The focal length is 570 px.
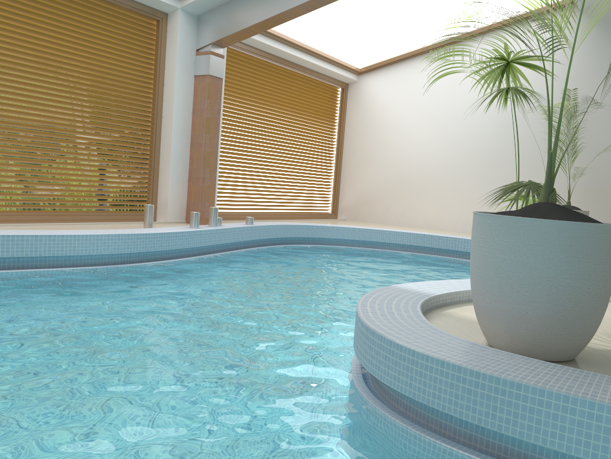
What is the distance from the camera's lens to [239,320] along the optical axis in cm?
398

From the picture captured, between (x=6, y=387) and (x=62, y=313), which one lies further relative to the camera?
(x=62, y=313)

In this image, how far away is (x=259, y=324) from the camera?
12.8 feet

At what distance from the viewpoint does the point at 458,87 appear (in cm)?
1135

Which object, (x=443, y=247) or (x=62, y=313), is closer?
(x=62, y=313)

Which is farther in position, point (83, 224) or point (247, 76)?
point (247, 76)

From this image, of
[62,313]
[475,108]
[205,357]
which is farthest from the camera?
[475,108]

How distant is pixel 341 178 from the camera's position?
42.1 feet

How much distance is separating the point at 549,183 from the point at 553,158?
115mm

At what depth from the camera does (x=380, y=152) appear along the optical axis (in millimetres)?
12303

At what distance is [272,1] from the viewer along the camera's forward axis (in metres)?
7.67

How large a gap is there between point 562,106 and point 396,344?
1335 mm

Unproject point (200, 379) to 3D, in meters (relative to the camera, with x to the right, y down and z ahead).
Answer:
(-0.51, 0.72, 2.76)

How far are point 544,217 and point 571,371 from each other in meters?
0.73

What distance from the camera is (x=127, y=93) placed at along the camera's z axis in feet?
26.4

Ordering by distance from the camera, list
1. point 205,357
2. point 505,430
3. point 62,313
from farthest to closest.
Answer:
point 62,313
point 205,357
point 505,430

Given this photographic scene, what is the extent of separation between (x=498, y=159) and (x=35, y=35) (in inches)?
320

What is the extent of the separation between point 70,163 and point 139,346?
498 centimetres

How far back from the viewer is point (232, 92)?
32.6 ft

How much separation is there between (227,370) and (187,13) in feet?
21.9

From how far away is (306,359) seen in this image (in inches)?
126

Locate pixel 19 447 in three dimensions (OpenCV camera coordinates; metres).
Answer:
(-0.98, 0.75, 1.95)

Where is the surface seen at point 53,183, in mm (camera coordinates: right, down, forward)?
(-3199, -579, 7245)
